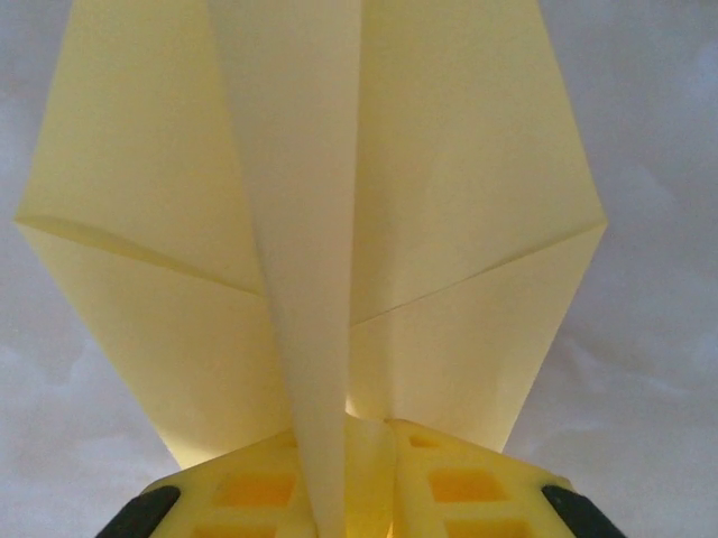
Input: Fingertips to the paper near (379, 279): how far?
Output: Around 0.036 meters, I'd say.
